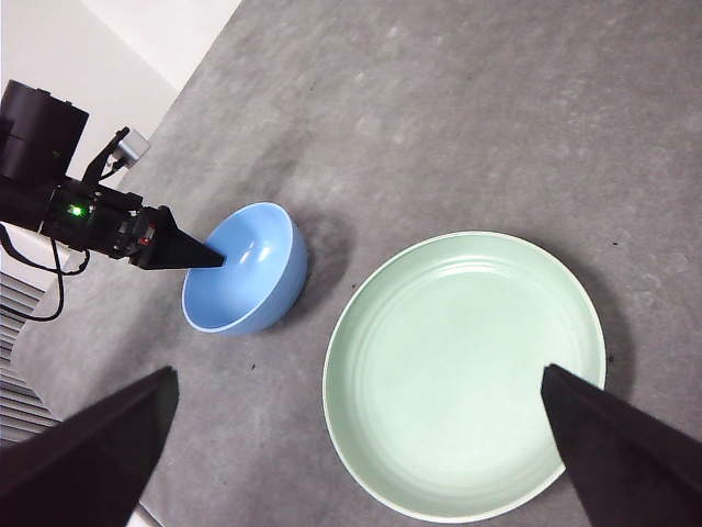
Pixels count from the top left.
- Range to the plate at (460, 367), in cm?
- About 35.1 centimetres from the camera.
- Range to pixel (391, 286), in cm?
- About 40.1 centimetres from the camera.
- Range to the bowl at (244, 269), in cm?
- About 51.0 centimetres from the camera.
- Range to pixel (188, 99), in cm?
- About 83.0 centimetres from the camera.
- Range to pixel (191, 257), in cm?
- About 47.7 centimetres from the camera.
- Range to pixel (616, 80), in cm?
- About 40.3 centimetres from the camera.
